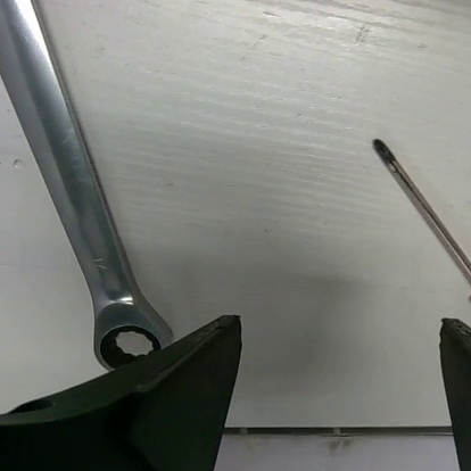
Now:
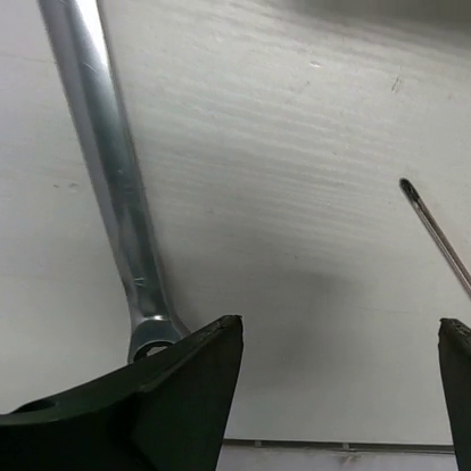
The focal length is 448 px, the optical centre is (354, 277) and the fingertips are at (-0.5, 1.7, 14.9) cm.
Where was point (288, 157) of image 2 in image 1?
[248, 121]
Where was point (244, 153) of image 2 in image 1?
[199, 118]
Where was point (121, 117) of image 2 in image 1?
[60, 83]
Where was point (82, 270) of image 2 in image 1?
[37, 254]
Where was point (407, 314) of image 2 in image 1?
[394, 289]
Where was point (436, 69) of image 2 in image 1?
[403, 13]
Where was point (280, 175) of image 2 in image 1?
[241, 142]
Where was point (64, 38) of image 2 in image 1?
out of view
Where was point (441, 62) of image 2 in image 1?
[409, 4]
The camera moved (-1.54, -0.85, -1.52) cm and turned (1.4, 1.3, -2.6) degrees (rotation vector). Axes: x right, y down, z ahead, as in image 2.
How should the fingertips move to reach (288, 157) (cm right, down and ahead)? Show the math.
Match in image 1: (248, 121)
Lens distortion: small
Without the rotation = (248, 121) rotated by (-1.4, -1.3, 2.6) degrees = (245, 128)
Disparity in x = 245 − 288 = -43 px
Pixels from centre = 245 − 354 = -109 px
Depth = (focal length × move right − pixels from centre × move ahead) ÷ disparity = (448 × (-1.54) − (-109) × (-1.52)) ÷ (-43) = (-689.92 − 165.68) ÷ (-43) = -855.6 ÷ (-43) = 19.9 cm
Right of the camera = (x − centre x) × depth ÷ focal length = (288 − 354) × 19.9 ÷ 448 = -2.9 cm
Down from the camera = (y − centre y) × depth ÷ focal length = (157 − 277) × 19.9 ÷ 448 = -5.3 cm
Offset = (right, down, depth) − fingertips = (-2.9, -5.3, 19.9) − (-0.5, 1.7, 14.9) = (-2.4, -7.0, 5.0) cm
Would the fingertips close on that exact spot? no
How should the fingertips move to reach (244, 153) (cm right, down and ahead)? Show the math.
Match in image 1: (199, 118)
Lens distortion: small
Without the rotation = (199, 118) rotated by (-1.4, -1.3, 2.6) degrees = (196, 122)
Disparity in x = 196 − 244 = -48 px
Pixels from centre = 196 − 354 = -158 px
Depth = (focal length × move right − pixels from centre × move ahead) ÷ disparity = (448 × (-1.54) − (-158) × (-1.52)) ÷ (-48) = (-689.92 − 240.16) ÷ (-48) = -930.08 ÷ (-48) = 19.4 cm
Right of the camera = (x − centre x) × depth ÷ focal length = (244 − 354) × 19.4 ÷ 448 = -4.8 cm
Down from the camera = (y − centre y) × depth ÷ focal length = (153 − 277) × 19.4 ÷ 448 = -5.4 cm
Offset = (right, down, depth) − fingertips = (-4.8, -5.4, 19.4) − (-0.5, 1.7, 14.9) = (-4.3, -7.1, 4.5) cm
Would the fingertips close on that exact spot? no
